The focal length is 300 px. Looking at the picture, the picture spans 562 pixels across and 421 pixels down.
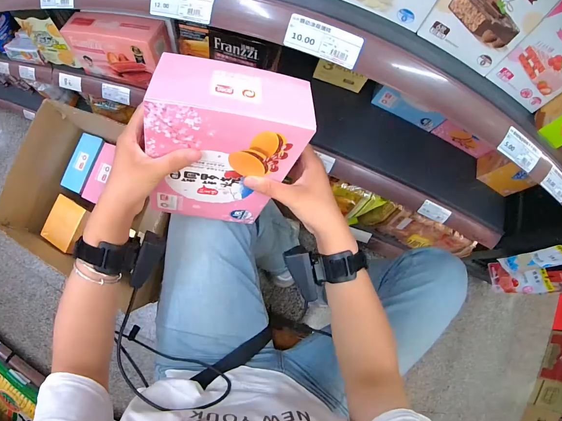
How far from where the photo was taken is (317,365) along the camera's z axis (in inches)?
19.53

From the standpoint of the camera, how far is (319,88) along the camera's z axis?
0.597m

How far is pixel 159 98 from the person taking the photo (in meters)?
0.225

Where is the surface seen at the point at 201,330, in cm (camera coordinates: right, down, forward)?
(-12.4, 19.6, 44.8)

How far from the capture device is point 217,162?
1.018 ft

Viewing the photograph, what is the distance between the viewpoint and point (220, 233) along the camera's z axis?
1.507 feet

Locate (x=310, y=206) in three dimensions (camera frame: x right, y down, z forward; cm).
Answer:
(3.4, -0.5, 34.5)

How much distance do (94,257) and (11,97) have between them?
115.2 centimetres

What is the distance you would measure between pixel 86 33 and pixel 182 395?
0.601 m

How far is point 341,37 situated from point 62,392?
47.3 centimetres

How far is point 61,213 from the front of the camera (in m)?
0.610

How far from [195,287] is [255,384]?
0.584ft

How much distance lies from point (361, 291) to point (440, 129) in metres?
0.462

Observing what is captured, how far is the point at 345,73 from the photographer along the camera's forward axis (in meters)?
0.572

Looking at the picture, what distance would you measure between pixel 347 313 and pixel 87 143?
743 mm

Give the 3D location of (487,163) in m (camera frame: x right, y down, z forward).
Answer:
(0.487, -0.103, 0.572)

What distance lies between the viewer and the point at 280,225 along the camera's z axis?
718 millimetres

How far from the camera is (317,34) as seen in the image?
0.878ft
